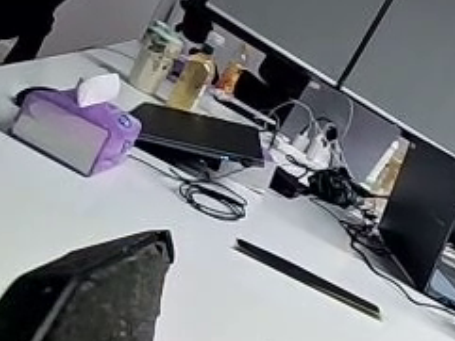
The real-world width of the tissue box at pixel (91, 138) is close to six centimetres.
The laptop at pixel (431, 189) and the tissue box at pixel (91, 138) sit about sixty-three centimetres from each other.
